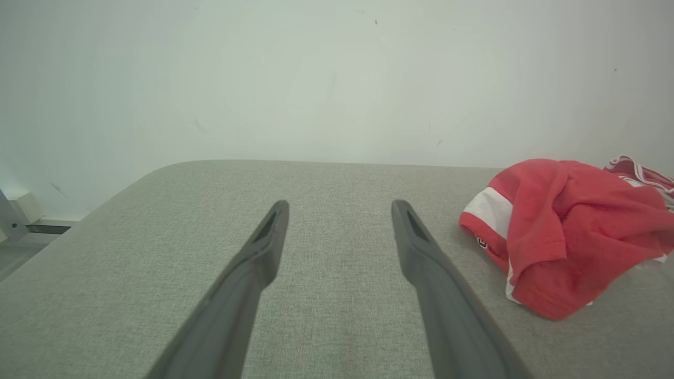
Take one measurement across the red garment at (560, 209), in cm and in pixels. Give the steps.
Physical size ≈ 13.0 cm
Opposite edges: (531, 160), (607, 285)
Size in the image = √((607 - 531)² + (285 - 160)²) = 146 px
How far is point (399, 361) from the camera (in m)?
0.179
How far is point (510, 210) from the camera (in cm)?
24.0
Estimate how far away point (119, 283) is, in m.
0.226
